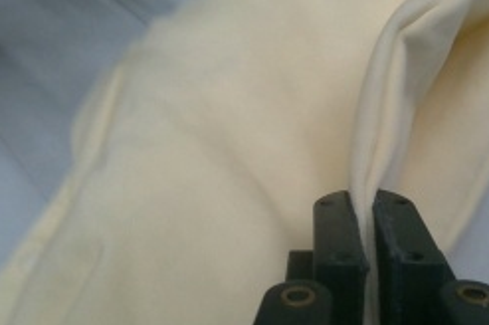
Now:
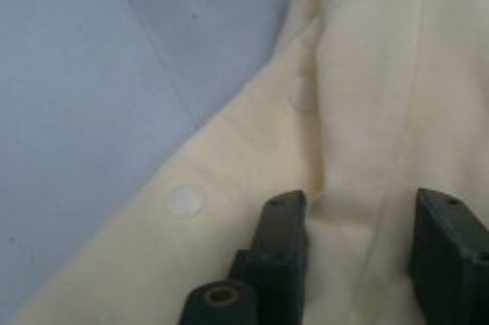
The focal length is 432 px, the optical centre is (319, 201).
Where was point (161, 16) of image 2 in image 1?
[30, 153]
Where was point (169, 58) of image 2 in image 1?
[37, 178]
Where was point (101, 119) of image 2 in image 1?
out of view
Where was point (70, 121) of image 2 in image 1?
out of view
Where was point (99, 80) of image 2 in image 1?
out of view
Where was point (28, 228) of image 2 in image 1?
out of view
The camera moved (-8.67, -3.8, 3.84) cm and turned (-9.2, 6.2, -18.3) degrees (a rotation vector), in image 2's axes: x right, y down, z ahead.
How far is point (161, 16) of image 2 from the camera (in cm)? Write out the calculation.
Same point in image 1: (30, 153)
Lens distortion: small
Corrected for the turn = (30, 153) rotated by (9.2, -6.2, 18.3) degrees = (-14, -36)
Shift in x = -14 - 161 = -175 px
Pixels from centre = -14 - 319 = -333 px
Depth = (focal length × move right - pixels from centre × move ahead) / shift = (432 × (-8.67) - (-333) × 3.84) / (-175) = (-3745.44 - (-1278.72)) / (-175) = -2466.72 / (-175) = 14.1 cm
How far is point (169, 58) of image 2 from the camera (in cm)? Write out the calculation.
Same point in image 1: (37, 178)
Lens distortion: small
Corrected for the turn = (37, 178) rotated by (9.2, -6.2, 18.3) degrees = (-11, -4)
Shift in x = -11 - 169 = -180 px
Pixels from centre = -11 - 319 = -330 px
Depth = (focal length × move right - pixels from centre × move ahead) / shift = (432 × (-8.67) - (-330) × 3.84) / (-180) = (-3745.44 - (-1267.2)) / (-180) = -2478.24 / (-180) = 13.8 cm
